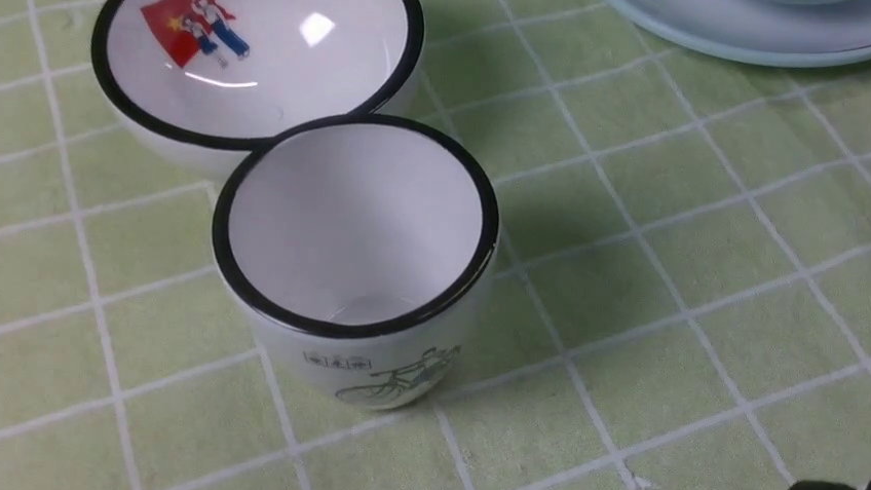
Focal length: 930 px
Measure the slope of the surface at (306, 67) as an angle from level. 21 degrees
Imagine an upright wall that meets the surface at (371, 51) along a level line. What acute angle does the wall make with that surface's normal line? 56 degrees
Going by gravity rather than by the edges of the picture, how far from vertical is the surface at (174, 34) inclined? 27 degrees
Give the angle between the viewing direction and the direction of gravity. 36 degrees
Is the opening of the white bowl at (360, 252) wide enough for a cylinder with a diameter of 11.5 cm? no
